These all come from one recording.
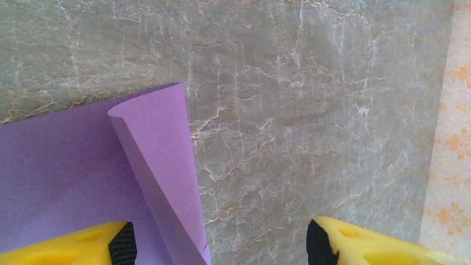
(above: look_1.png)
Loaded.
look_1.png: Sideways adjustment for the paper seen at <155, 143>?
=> Approximately 1.2 inches left.
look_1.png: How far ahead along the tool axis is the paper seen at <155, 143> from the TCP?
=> 2.2 inches in the pointing direction.
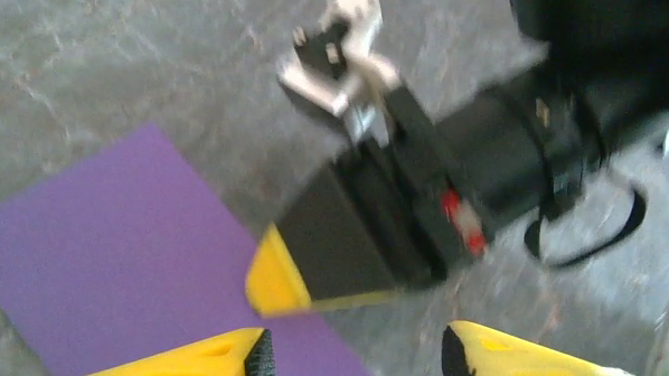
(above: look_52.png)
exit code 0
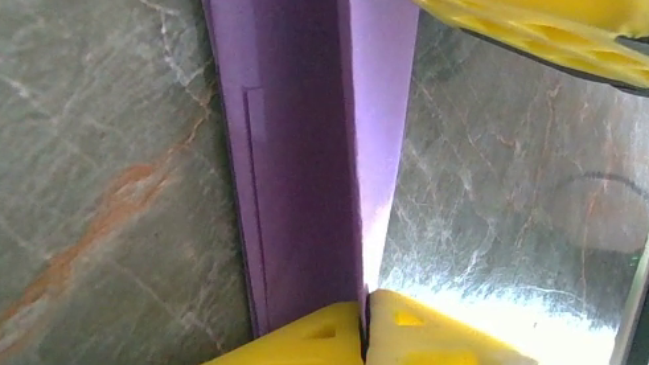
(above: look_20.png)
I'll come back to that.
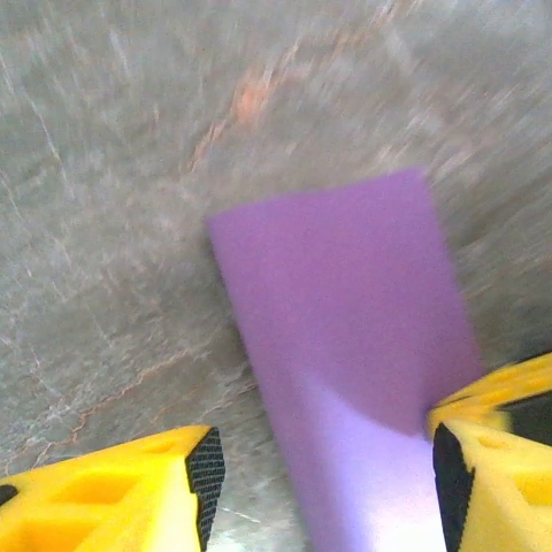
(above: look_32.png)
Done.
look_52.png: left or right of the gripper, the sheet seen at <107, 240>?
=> It's left for the sheet seen at <107, 240>.
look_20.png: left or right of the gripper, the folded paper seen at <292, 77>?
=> Left, no doubt.
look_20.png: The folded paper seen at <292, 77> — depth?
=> About 3.5 inches from the camera.
